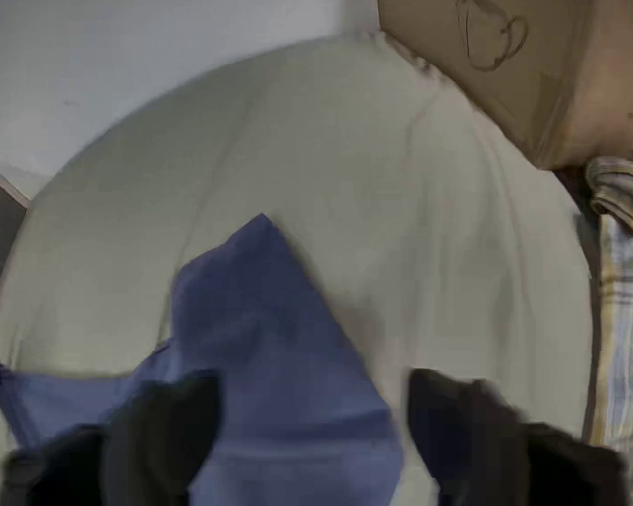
Range to pixel (331,260)?
[A] 406 mm [B] 190 mm [C] 1861 mm [D] 869 mm
Answer:
B
Range to pixel (295,160)?
[A] 123 mm [B] 254 mm
Answer:
B
What is the depth value of pixel (254,309)?
[A] 108 mm [B] 198 mm
Answer:
B
